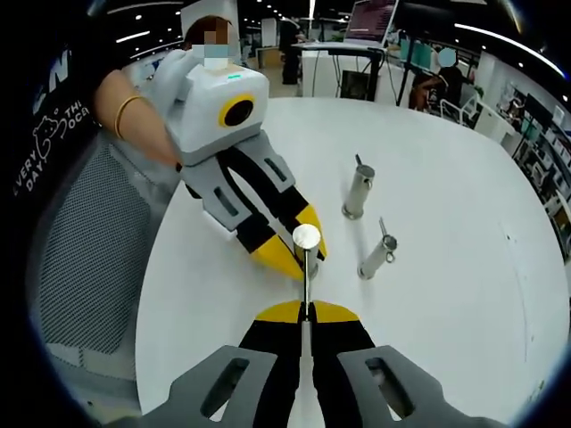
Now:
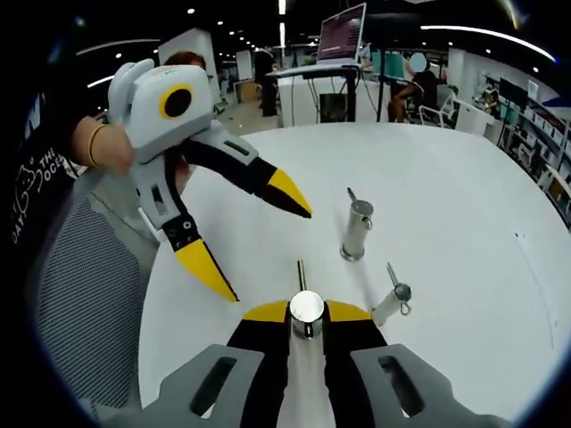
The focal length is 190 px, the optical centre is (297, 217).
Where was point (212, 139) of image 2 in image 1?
moved
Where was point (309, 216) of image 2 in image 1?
moved
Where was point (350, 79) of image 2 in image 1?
[374, 61]
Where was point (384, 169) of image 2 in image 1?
[392, 148]
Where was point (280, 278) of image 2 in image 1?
hidden
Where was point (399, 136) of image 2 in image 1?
[413, 122]
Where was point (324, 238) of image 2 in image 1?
[329, 196]
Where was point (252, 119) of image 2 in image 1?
[271, 84]
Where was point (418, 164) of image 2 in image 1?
[426, 150]
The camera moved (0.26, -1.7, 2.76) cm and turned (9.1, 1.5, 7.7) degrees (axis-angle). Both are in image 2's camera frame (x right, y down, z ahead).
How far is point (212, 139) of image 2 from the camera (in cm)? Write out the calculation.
Match in image 1: it moved, so can't triangulate
Depth by eye: about 14.3 cm
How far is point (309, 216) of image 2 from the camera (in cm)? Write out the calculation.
Match in image 1: it moved, so can't triangulate
Depth by eye: about 16.1 cm
